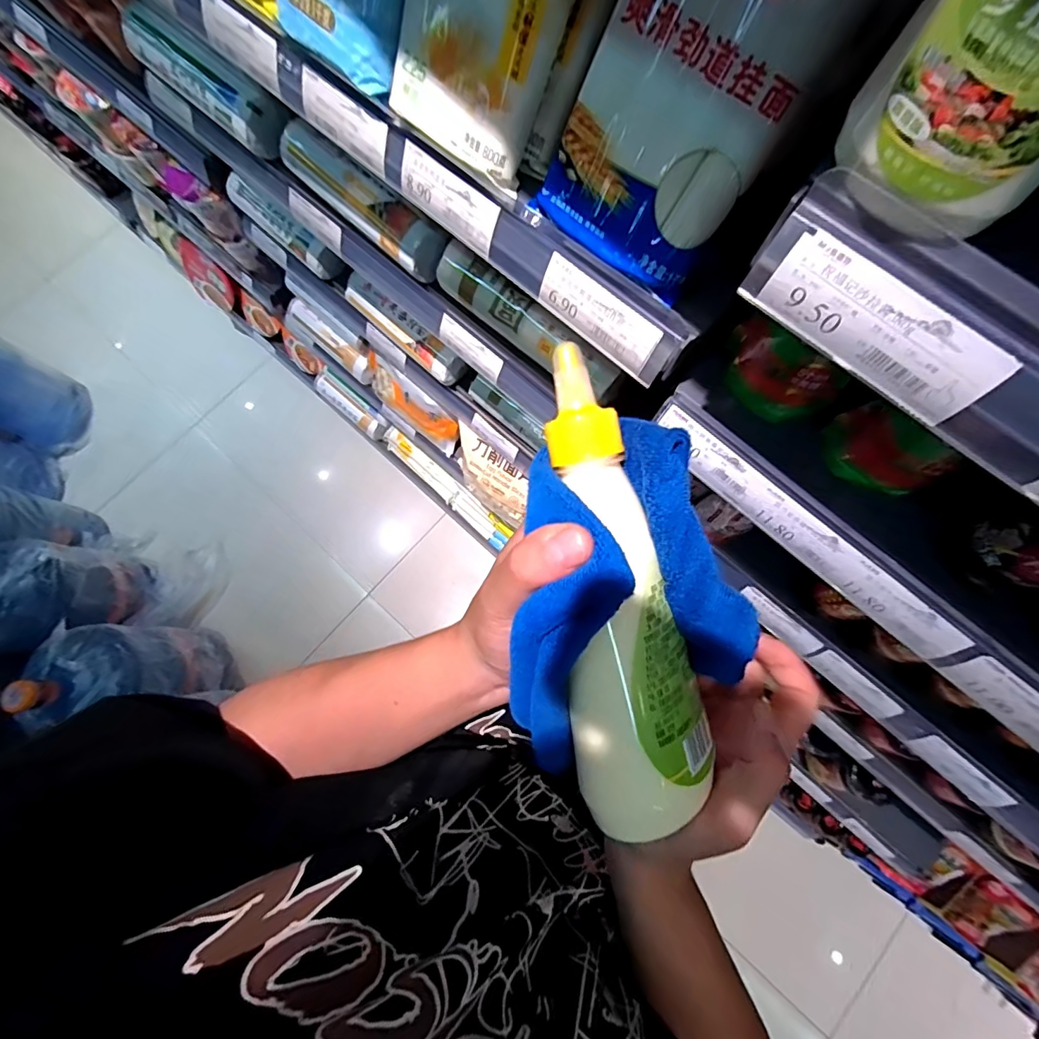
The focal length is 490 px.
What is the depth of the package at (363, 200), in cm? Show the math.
Opposite edges: (283, 130), (438, 263)
True size ≈ 23.9 cm
Size in pixels = √((438 - 283)² + (263 - 130)²) = 204 px
Depth = focal length · true size / size in pixels = 490 · 23.9 / 204 = 57.4 cm
